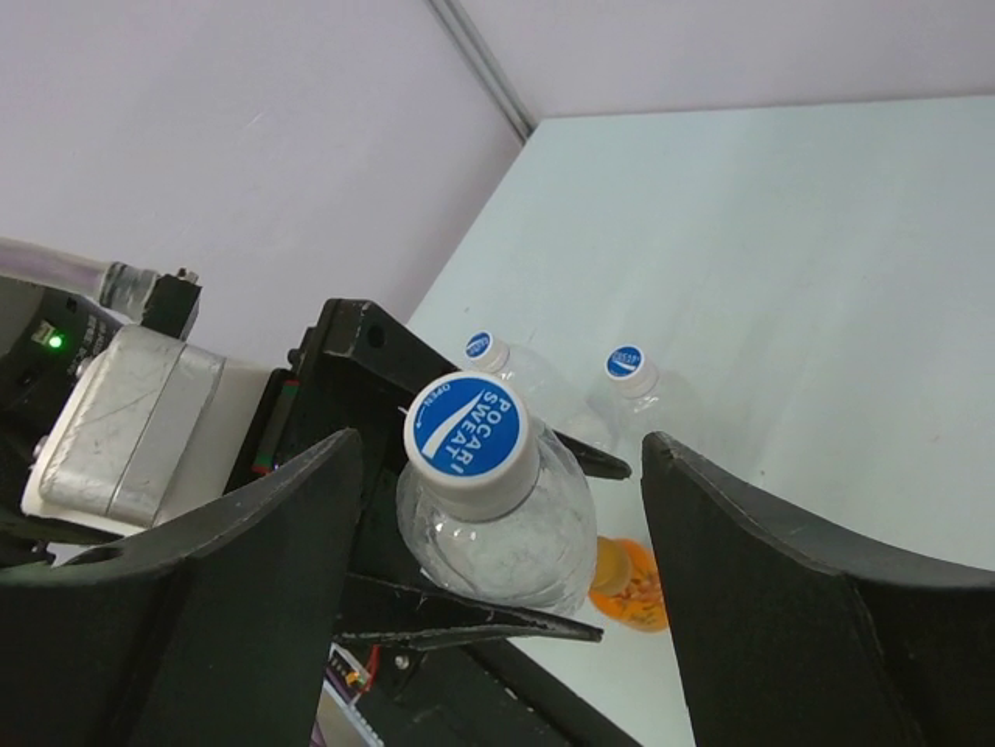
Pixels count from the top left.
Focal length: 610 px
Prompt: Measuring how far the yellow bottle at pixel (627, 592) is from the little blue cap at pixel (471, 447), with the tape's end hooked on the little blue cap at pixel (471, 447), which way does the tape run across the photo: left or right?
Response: right

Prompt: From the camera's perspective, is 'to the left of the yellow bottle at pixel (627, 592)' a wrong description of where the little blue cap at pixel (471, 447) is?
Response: no

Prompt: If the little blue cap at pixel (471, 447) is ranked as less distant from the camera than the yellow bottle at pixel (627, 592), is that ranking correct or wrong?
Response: correct

